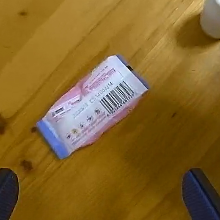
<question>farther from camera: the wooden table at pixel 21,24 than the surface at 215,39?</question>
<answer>yes</answer>
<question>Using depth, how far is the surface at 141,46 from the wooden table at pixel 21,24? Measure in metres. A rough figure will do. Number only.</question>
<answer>0.12</answer>
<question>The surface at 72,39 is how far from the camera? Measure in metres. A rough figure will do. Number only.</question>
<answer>0.23</answer>
